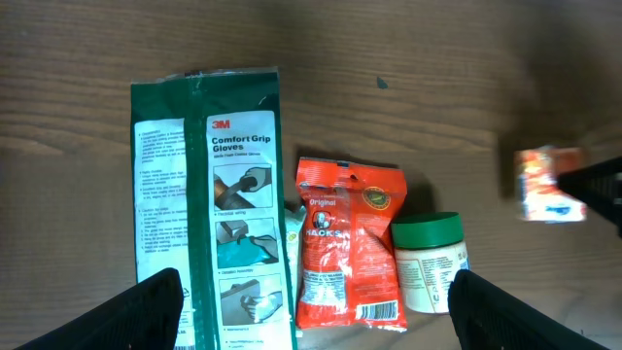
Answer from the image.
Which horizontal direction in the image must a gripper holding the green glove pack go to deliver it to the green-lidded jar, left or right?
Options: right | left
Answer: right
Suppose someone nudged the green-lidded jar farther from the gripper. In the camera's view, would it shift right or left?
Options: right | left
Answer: right
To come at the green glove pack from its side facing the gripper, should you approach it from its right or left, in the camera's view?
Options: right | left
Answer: right
